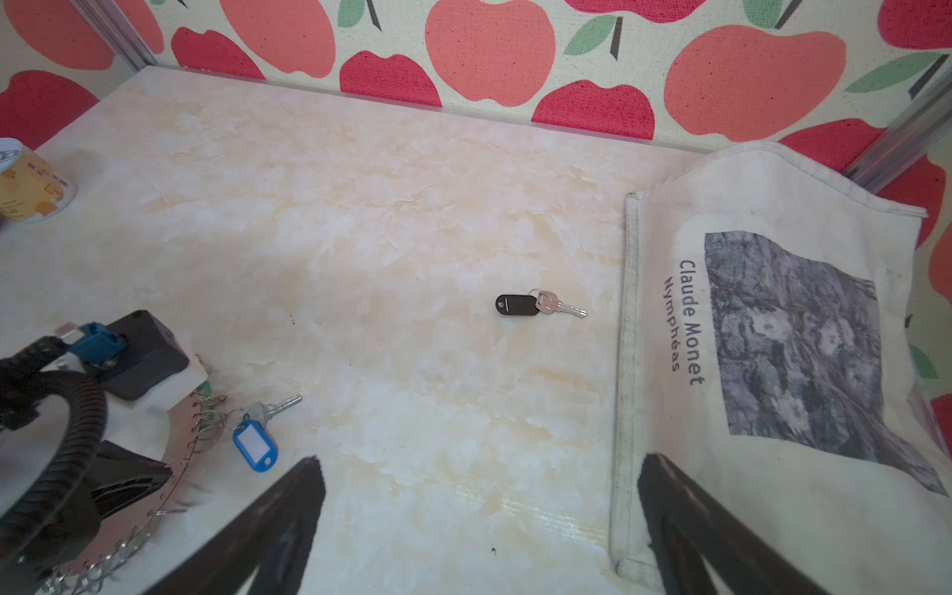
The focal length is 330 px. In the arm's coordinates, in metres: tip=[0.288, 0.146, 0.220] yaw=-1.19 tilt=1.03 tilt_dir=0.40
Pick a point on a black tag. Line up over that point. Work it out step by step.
Black tag: at (510, 304)
Where the gripper would land: (485, 496)
Gap right in the picture ≈ 0.029 m
Gap up in the picture ≈ 0.160 m
Picture right, in the arm's axes = (cos(yaw), sin(yaw)) = (cos(-1.19), sin(-1.19)) = (0.372, -0.928)
Picture up, in the arm's axes = (-sin(yaw), cos(yaw)) = (0.928, 0.372)
Move = gap right × picture right + gap up × picture up = 0.029 × (0.372, -0.928) + 0.160 × (0.928, 0.372) = (0.159, 0.033) m
Target = tip + move = (0.288, 0.146) + (0.159, 0.033) = (0.447, 0.179) m
Distance to move = √(0.159² + 0.033²) = 0.162 m
Lined up before moving (within 0.02 m)? 0.162 ≥ 0.02, so no
